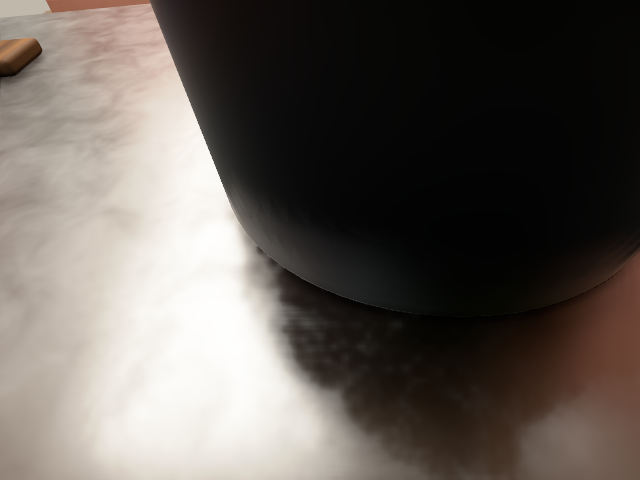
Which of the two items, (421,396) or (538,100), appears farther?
(421,396)

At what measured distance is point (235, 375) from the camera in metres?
0.21

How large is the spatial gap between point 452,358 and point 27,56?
723 mm

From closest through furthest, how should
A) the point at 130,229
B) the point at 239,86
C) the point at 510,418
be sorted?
the point at 239,86 < the point at 510,418 < the point at 130,229

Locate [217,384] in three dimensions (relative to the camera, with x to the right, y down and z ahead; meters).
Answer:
(-0.057, 0.081, 0.211)

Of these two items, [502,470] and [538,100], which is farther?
[502,470]

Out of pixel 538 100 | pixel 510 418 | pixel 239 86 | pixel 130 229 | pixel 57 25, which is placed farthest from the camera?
pixel 57 25

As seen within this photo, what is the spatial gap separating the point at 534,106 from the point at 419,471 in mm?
162

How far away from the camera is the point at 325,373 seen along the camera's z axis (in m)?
0.21

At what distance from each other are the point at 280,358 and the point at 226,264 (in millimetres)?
86

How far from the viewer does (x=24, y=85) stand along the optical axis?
526mm

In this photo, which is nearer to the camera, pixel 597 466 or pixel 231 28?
pixel 231 28

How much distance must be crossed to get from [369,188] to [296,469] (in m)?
0.14

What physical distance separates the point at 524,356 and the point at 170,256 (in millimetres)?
243

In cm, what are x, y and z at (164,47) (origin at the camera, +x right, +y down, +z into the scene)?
(-24.6, -30.4, 59.4)

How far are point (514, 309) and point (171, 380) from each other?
20.3cm

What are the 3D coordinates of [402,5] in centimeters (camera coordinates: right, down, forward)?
(2.3, -6.7, 10.7)

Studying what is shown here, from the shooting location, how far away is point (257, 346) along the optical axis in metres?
0.23

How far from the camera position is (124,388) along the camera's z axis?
213 millimetres

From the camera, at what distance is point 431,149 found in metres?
0.14

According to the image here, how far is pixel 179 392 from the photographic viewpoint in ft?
0.69

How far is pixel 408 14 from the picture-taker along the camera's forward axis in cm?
10.8

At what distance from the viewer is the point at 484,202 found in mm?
154
